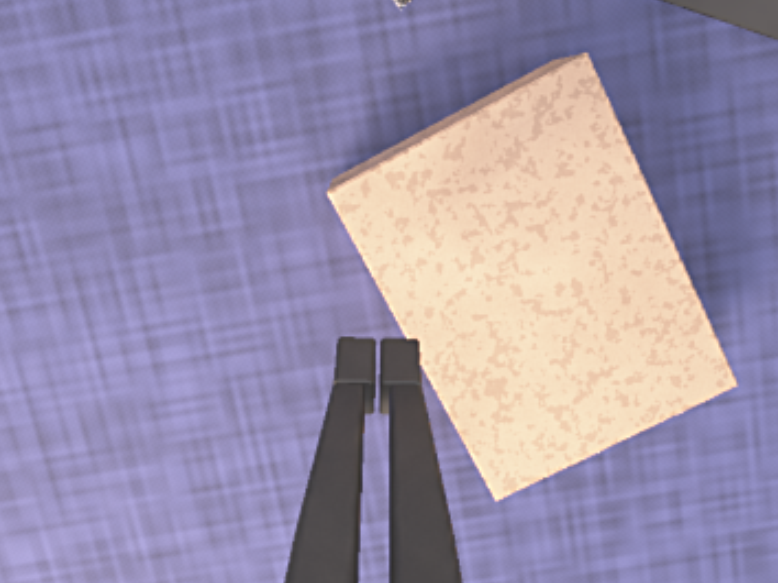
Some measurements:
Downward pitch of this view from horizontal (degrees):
75
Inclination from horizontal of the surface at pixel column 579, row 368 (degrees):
0
